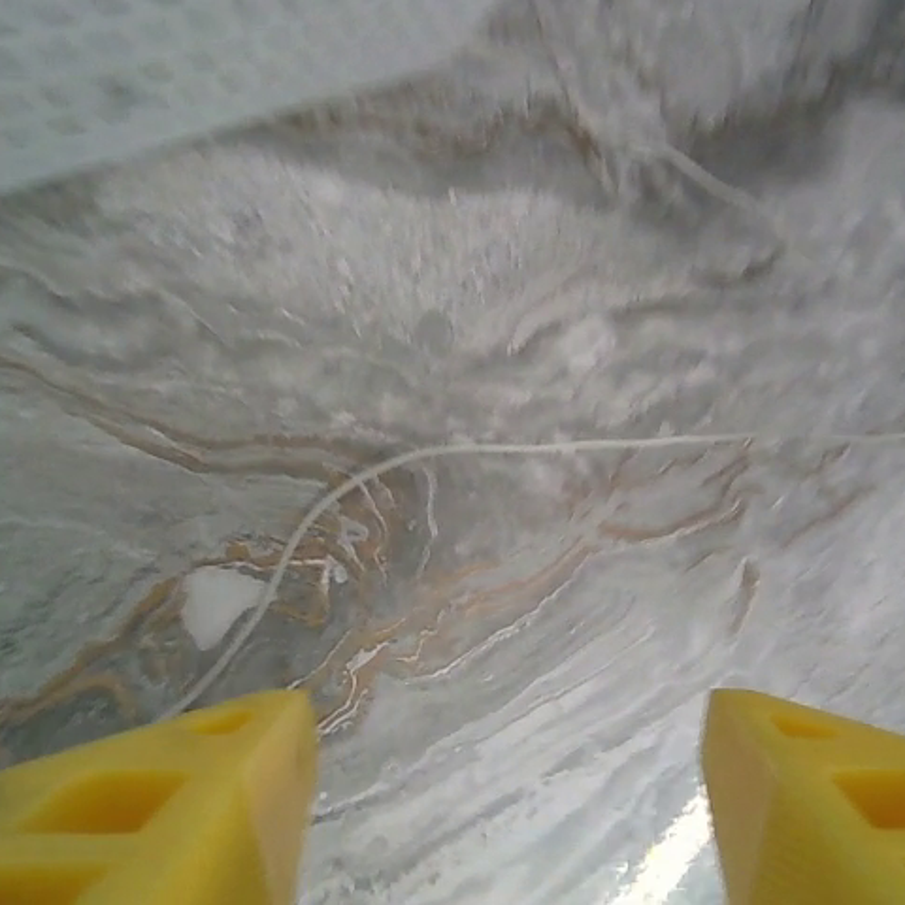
distance from camera to the white basket seen at (8, 93)?
(1) 461mm
(2) 128mm
(3) 301mm
(4) 196mm

(4)

Could you tell me the side and height adjustment to line the gripper up with the white basket seen at (8, 93)?
(1) 134mm to the left, then 74mm up
(2) 134mm to the right, then 74mm down
(3) 134mm to the right, then 74mm up
(4) 134mm to the left, then 74mm down

(1)

